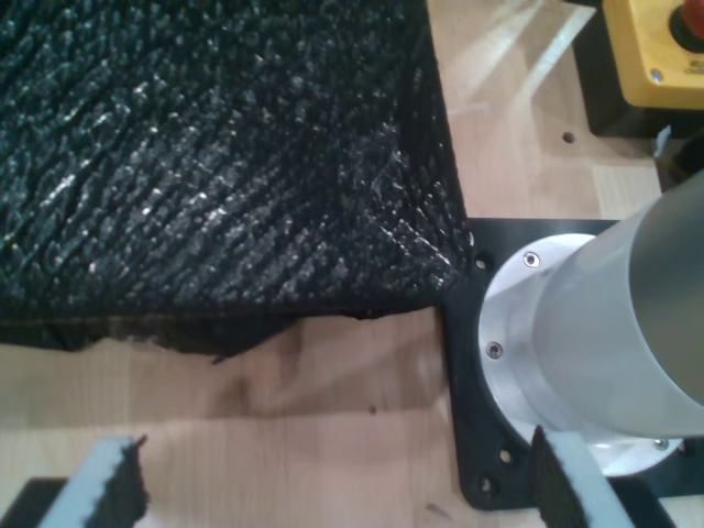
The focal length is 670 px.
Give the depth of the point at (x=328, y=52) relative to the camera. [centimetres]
Roughly 27.1 centimetres from the viewpoint.
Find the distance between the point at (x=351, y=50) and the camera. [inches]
About 10.8 inches.
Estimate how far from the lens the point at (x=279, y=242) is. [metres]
It's roughly 0.236 metres from the lens.
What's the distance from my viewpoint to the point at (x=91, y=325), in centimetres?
The depth is 28.0 centimetres.
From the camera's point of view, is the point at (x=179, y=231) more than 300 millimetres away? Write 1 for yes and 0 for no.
0
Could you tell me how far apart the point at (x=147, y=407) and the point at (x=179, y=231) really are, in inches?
It's about 4.5 inches.
